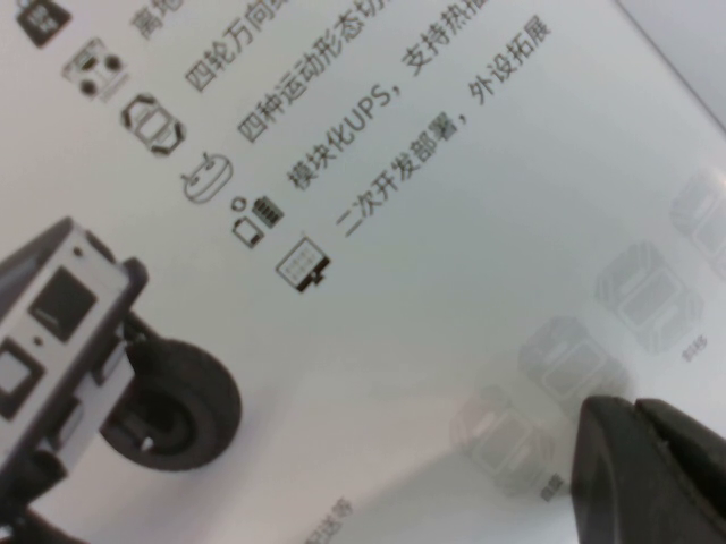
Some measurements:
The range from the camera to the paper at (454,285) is 4.6 inches.
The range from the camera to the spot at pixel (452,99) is 4.6 inches.
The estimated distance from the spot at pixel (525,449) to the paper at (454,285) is 1.2 inches.
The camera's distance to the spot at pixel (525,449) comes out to 4.7 inches.
